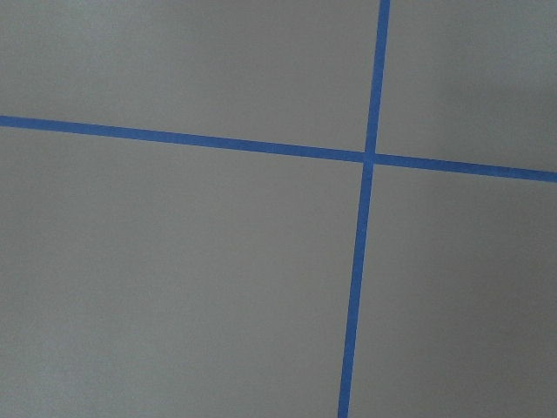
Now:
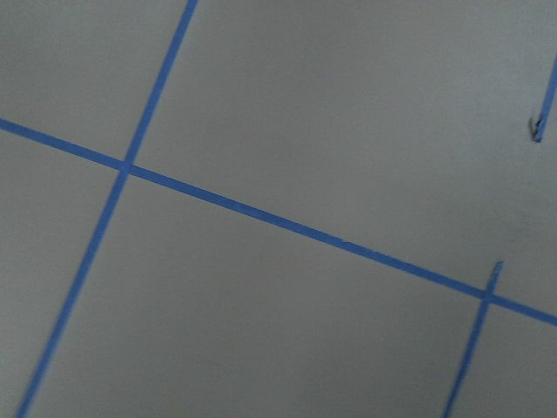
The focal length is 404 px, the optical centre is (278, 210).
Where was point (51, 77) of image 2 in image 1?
[272, 84]
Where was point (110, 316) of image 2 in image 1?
[390, 308]
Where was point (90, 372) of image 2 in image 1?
[384, 365]
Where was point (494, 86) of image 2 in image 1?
out of view
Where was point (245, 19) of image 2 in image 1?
out of view
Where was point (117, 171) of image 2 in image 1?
[362, 164]
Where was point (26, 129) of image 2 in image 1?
[262, 143]
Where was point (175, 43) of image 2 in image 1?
[385, 16]
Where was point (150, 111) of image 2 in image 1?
[378, 94]
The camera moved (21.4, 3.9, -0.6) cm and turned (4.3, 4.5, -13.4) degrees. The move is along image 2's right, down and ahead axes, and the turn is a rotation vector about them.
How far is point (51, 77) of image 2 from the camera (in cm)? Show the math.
In image 1: (272, 84)
Lens distortion: small
With the camera's turn undone = (272, 84) rotated by (-4.3, -4.5, 13.4) degrees = (266, 114)
Disparity in x = 266 − 51 = 215 px
Pixels from centre = 266 − 278 = -12 px
Depth = (focal length × move right − pixels from centre × move ahead) / disparity = (404 × 21.4 − (-12) × (-0.6)) / 215 = (8645.6 − 7.2) / 215 = 8638.4 / 215 = 40.2 cm
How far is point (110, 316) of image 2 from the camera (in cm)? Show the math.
In image 1: (390, 308)
Lens distortion: small
With the camera's turn undone = (390, 308) rotated by (-4.3, -4.5, 13.4) degrees = (330, 359)
Disparity in x = 330 − 110 = 220 px
Pixels from centre = 330 − 278 = 52 px
Depth = (focal length × move right − pixels from centre × move ahead) / disparity = (404 × 21.4 − 52 × (-0.6)) / 220 = (8645.6 − (-31.2)) / 220 = 8676.8 / 220 = 39.4 cm
